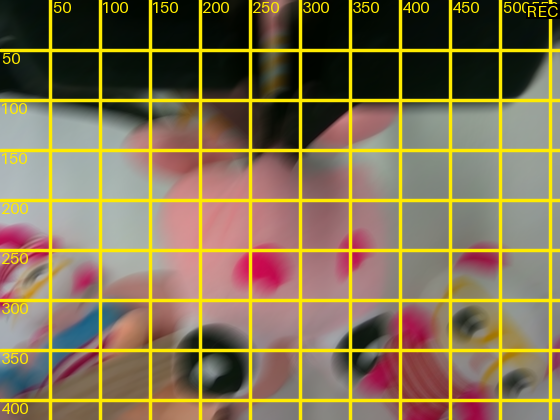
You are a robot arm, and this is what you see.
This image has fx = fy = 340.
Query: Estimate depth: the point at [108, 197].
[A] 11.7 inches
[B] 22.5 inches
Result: B
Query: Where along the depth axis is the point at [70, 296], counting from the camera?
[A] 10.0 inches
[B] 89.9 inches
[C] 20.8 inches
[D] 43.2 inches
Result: C
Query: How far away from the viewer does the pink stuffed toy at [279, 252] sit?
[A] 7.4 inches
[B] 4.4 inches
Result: B
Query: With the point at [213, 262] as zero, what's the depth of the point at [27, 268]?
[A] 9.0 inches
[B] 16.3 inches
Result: B
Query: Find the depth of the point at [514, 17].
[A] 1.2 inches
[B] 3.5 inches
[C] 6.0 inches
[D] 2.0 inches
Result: A
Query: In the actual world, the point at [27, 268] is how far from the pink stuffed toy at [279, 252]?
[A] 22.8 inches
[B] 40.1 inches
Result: A
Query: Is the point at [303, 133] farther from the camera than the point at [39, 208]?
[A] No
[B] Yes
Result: A
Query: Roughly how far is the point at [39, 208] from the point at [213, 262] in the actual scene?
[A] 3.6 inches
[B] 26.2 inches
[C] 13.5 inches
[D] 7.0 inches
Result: B
